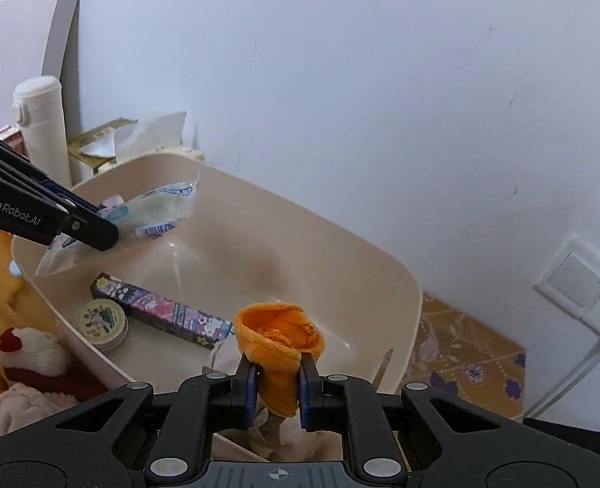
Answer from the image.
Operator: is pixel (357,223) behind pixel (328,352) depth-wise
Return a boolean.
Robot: true
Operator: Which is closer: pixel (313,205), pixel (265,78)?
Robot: pixel (265,78)
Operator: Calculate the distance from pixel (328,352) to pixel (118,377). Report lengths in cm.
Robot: 21.2 cm
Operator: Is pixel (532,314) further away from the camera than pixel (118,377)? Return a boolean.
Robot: true
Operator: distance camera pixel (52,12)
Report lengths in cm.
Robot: 39.3 cm
